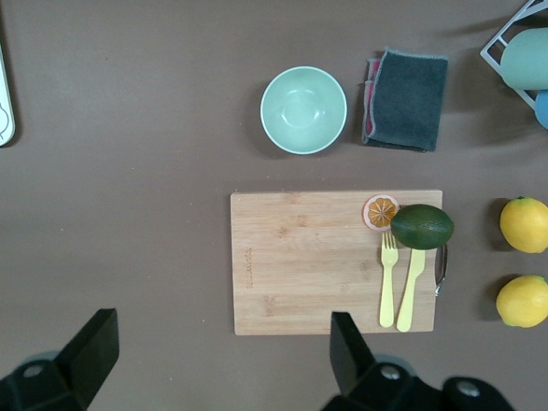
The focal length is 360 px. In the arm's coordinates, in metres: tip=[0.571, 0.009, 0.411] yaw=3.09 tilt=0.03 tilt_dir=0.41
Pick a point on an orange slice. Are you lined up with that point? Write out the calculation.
Orange slice: at (381, 207)
Where the gripper would land: (248, 193)
Error right in the picture ≈ 0.205 m
Error up in the picture ≈ -0.023 m
Picture right, in the arm's axes = (cos(yaw), sin(yaw)) = (cos(3.09), sin(3.09)) = (-0.999, 0.052)
Picture up, in the arm's axes = (-sin(yaw), cos(yaw)) = (-0.052, -0.999)
Move = error right × picture right + error up × picture up = 0.205 × (-0.999, 0.052) + (-0.023) × (-0.052, -0.999) = (-0.204, 0.034) m
Goal = tip + move = (0.571, 0.009) + (-0.204, 0.034) = (0.367, 0.043) m
Distance to move = √((-0.204)² + 0.034²) = 0.207 m
Lined up (within 0.02 m)? 0.207 ≥ 0.02, so no
